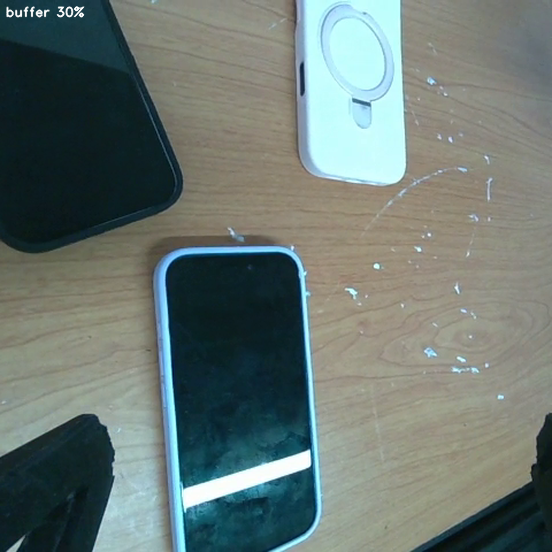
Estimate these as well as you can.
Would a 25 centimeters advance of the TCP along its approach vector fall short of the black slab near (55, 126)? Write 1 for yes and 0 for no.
0
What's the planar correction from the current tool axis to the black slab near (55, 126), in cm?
left 10.4 / up 5.2
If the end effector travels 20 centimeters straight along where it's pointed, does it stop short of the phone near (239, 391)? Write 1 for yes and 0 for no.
0
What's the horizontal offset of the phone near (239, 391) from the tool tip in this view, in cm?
left 3.9
